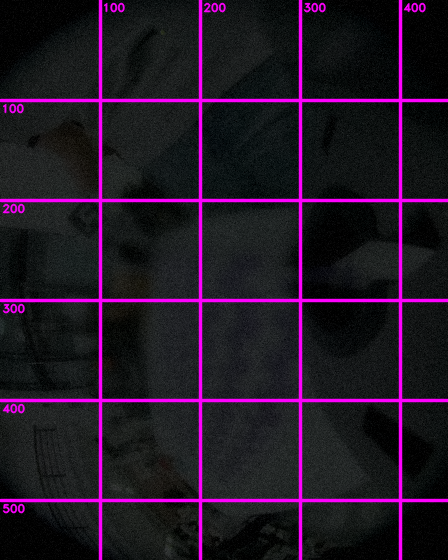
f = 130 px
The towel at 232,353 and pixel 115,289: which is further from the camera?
pixel 115,289
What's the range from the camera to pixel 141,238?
approximately 21.1 cm
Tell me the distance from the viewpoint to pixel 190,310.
approximately 19.4 cm
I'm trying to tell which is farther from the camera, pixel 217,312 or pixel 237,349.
pixel 217,312
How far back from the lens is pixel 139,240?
approximately 21.0 cm
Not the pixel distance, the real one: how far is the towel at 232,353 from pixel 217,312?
approximately 5.0 cm
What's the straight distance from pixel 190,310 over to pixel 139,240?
approximately 15.5 cm
